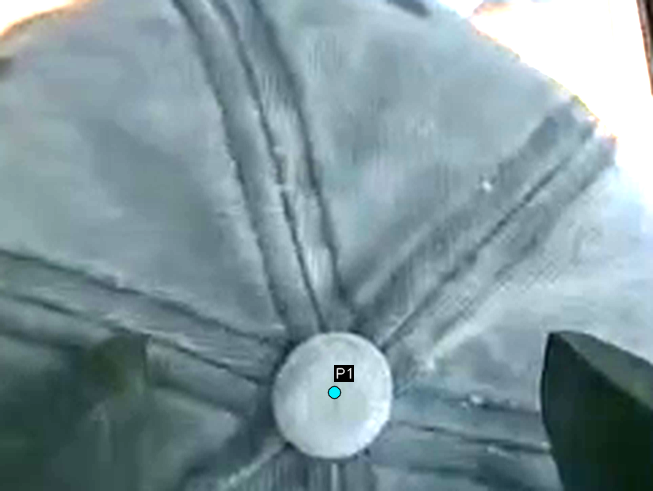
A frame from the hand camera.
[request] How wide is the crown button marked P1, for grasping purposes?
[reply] 14 millimeters
